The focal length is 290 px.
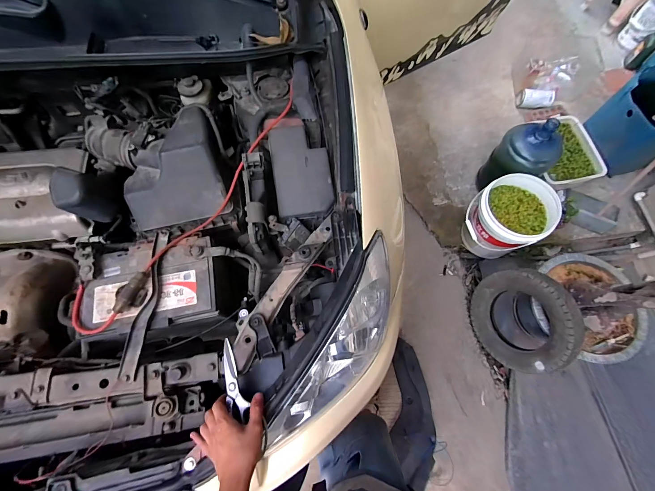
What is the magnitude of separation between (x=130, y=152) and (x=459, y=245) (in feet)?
5.150

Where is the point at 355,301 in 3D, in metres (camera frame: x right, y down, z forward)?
(0.060, 0.117, 0.611)

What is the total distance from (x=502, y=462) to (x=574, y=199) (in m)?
1.395

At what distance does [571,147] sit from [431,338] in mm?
1453

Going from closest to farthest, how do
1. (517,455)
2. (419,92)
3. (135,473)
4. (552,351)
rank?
(135,473) < (552,351) < (517,455) < (419,92)

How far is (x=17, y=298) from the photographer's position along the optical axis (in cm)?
62.9

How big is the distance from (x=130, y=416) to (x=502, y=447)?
149.8 centimetres

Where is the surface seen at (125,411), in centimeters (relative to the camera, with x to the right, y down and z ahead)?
(-40.0, 32.9, 57.7)

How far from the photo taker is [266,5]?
2.186ft

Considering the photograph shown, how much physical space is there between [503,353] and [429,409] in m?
0.429

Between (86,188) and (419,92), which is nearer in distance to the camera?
(86,188)

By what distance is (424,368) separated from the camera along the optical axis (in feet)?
4.561

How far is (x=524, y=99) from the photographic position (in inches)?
75.00

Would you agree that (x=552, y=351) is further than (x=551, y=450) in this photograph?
No

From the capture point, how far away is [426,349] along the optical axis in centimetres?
141.7

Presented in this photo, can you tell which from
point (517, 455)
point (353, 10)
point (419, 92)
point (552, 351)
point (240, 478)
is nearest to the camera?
point (240, 478)

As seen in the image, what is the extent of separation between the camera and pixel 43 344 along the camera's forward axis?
0.695 m

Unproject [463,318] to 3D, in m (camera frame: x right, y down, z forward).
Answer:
(0.703, 0.379, 1.507)

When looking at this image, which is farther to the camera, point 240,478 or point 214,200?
point 214,200

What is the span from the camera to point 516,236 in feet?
4.159

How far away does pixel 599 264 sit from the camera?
1.305 m

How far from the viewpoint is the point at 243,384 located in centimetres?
54.7

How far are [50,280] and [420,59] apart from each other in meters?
1.734
